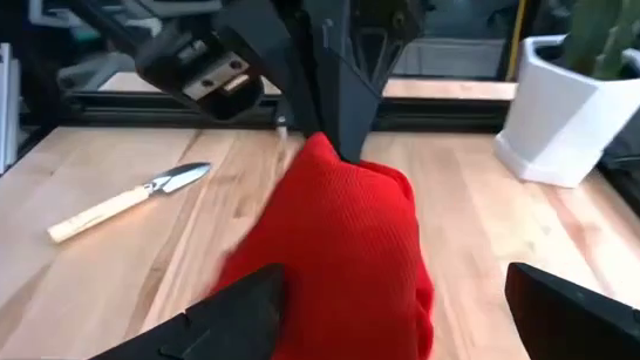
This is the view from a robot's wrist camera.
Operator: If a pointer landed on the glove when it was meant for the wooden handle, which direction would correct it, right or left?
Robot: left
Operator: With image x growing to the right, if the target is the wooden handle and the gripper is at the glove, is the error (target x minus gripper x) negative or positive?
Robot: negative
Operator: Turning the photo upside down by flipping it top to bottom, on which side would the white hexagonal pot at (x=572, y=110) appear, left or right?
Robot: right
